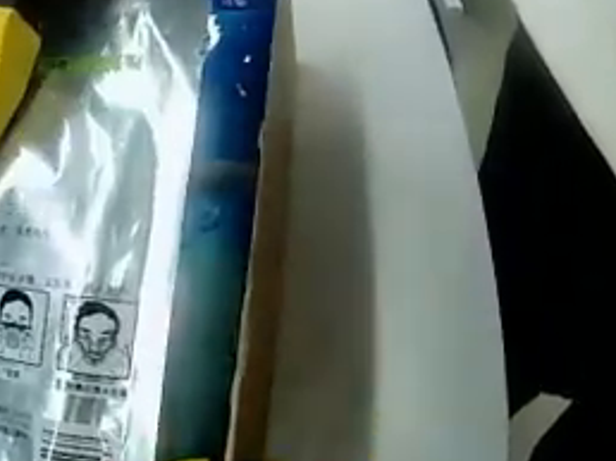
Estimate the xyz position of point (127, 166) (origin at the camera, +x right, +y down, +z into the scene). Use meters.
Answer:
(-0.041, -0.015, 0.111)

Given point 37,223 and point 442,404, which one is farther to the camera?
point 442,404

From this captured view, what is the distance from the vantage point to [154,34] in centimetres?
11.5

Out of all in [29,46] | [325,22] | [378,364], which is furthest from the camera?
[325,22]

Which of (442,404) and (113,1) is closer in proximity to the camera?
(113,1)

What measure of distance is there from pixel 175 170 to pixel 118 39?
0.124 ft

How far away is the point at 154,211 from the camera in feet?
0.368

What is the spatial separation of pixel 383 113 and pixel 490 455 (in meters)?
0.182

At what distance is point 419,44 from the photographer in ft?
1.029

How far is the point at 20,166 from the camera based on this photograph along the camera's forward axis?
10.7 cm

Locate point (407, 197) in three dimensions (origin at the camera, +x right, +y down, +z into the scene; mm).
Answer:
(47, -16, 237)

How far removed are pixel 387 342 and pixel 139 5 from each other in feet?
0.484

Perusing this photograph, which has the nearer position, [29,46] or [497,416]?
[29,46]

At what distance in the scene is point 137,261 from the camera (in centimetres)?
11.2

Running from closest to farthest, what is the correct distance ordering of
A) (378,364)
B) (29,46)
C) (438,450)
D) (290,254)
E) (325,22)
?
(29,46)
(438,450)
(378,364)
(290,254)
(325,22)

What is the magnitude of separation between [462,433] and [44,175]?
16.3 centimetres

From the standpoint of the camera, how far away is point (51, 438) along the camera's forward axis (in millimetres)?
104

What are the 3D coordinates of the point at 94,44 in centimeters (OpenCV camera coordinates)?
(-5.2, -4.7, 11.3)

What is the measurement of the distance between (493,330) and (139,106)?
0.159m

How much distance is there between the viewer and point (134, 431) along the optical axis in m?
0.107

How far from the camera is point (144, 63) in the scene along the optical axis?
0.373 feet

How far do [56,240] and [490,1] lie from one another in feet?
6.725

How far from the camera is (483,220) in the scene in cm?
22.9
